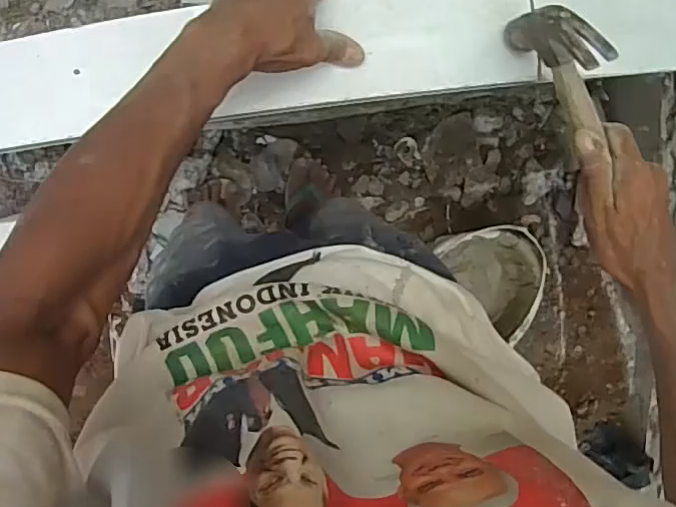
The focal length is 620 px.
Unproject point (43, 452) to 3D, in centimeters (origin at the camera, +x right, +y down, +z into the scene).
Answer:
(-12.0, 8.6, 22.6)

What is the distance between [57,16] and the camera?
4.278 ft

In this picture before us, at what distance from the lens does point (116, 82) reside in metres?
0.498

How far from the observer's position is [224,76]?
1.267ft

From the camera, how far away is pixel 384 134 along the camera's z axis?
4.474 ft

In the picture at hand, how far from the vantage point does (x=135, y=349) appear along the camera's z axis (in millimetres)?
426

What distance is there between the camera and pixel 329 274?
1.394ft

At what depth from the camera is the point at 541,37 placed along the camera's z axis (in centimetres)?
44.4

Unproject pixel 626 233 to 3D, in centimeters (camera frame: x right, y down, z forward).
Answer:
(21.7, -1.0, 42.9)

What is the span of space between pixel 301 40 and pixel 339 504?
1.054 feet

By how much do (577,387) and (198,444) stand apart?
53.16 inches

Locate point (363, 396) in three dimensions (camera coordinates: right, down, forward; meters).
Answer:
(0.015, 0.083, 0.349)

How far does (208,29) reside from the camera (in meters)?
0.396

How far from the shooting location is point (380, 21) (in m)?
0.501
